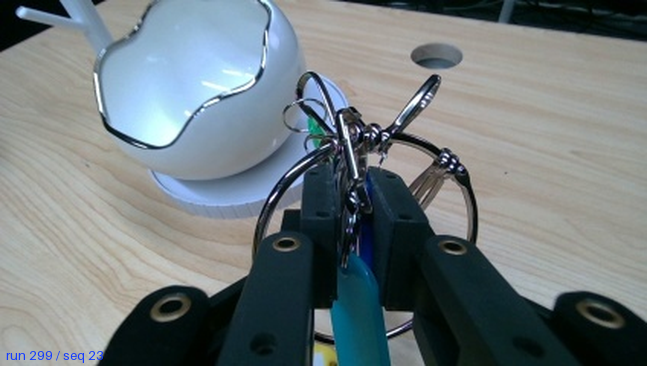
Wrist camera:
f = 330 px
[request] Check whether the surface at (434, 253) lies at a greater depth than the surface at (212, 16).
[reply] no
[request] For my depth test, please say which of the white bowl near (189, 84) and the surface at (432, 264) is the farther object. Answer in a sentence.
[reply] In terms of distance to the camera, between the white bowl near (189, 84) and the surface at (432, 264) the larger belongs to the white bowl near (189, 84).
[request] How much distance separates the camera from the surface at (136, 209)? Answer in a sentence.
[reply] From the lens, the surface at (136, 209) is about 24.6 centimeters away.
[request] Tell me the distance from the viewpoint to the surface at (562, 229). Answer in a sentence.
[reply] In camera coordinates, the surface at (562, 229) has a depth of 19.8 centimeters.
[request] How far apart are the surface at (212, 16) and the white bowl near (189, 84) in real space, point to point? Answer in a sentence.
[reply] The vector from the surface at (212, 16) to the white bowl near (189, 84) has a length of 5.4 centimeters.
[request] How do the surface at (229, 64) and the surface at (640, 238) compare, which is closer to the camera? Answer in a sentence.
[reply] Out of the surface at (229, 64) and the surface at (640, 238), closest to the camera is the surface at (640, 238).
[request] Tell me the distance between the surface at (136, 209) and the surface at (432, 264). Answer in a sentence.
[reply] As the crow flies, the surface at (136, 209) to the surface at (432, 264) is 24.0 centimeters.
